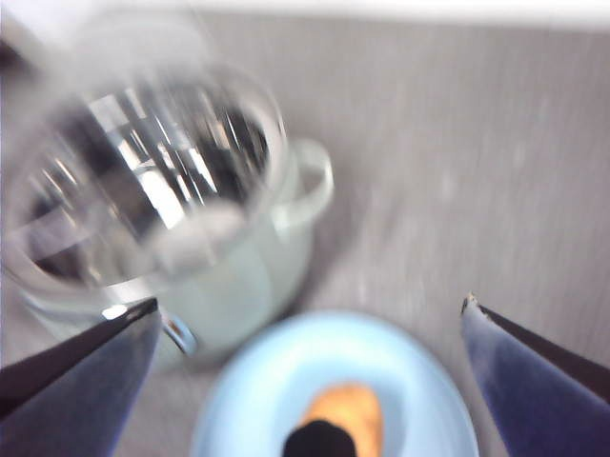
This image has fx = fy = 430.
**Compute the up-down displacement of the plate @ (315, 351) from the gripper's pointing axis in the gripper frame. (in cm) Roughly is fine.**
down by 16 cm

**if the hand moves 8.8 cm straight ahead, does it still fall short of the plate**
yes

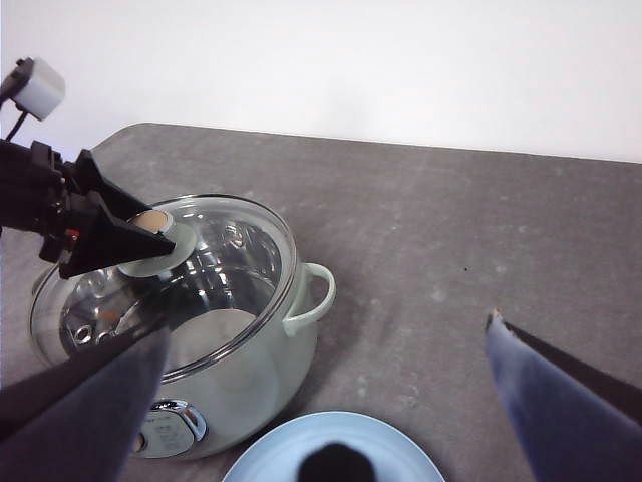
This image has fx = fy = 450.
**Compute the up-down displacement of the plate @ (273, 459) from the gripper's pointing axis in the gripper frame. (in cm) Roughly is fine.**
down by 25 cm

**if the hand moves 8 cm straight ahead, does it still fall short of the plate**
yes

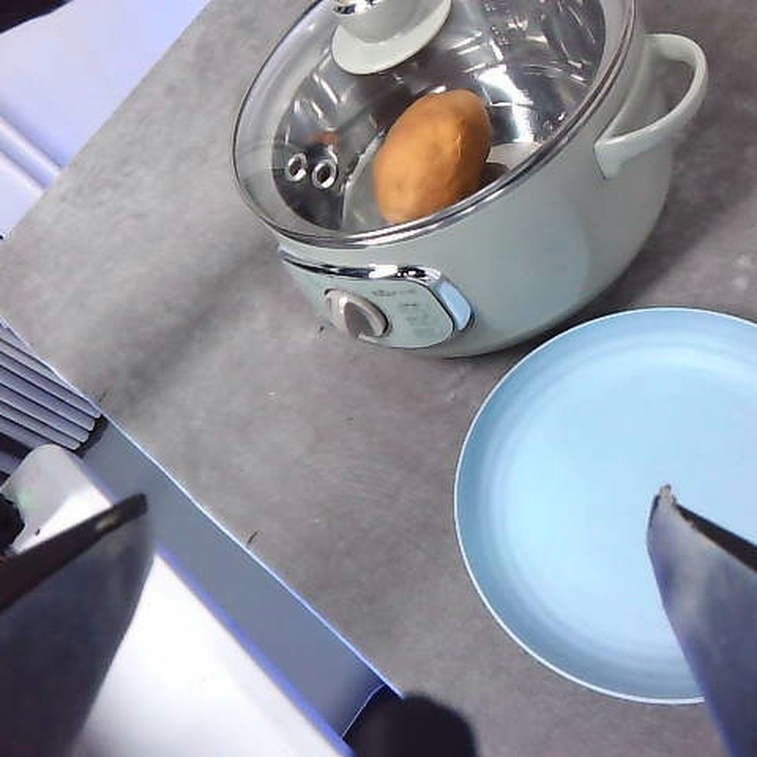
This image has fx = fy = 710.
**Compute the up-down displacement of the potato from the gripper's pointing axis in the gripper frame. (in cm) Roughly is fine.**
up by 4 cm

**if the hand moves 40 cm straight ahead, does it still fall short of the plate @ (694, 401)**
no

